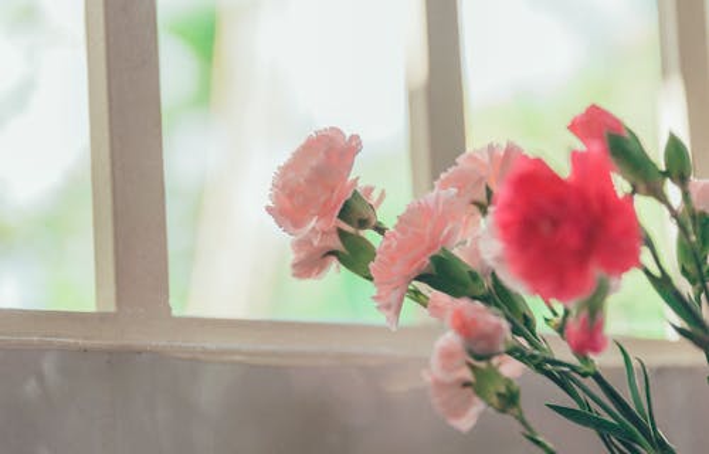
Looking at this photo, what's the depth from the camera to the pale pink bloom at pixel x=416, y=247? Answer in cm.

77.5 centimeters.

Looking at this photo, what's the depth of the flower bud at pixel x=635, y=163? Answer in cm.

74.9 centimeters.

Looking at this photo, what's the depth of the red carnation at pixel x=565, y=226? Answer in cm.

68.2 centimeters.

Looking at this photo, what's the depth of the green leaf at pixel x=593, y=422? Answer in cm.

80.6 centimeters.

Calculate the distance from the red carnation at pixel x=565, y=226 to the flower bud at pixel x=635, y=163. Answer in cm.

7.7 centimeters.

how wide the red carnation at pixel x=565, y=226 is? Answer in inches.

1.9 inches.

